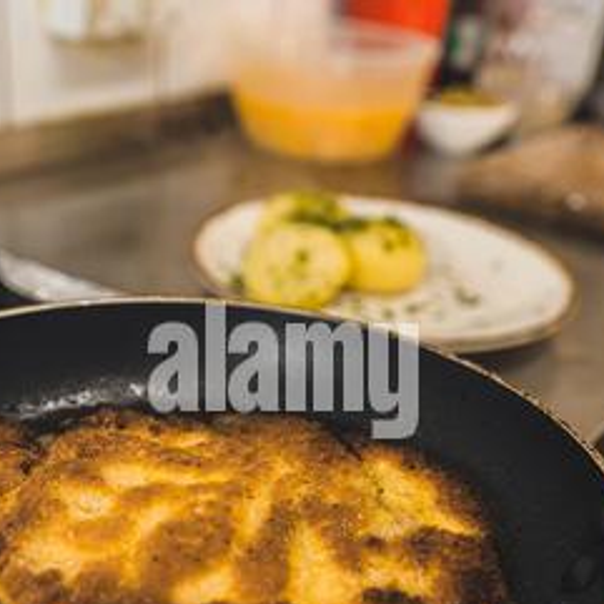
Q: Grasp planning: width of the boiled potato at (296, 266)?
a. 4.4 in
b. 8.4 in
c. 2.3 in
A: c. 2.3 in
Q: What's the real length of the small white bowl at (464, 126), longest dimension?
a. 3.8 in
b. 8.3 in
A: a. 3.8 in
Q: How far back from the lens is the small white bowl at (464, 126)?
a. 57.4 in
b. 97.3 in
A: a. 57.4 in
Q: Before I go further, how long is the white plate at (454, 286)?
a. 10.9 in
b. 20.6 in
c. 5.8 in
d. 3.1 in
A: a. 10.9 in
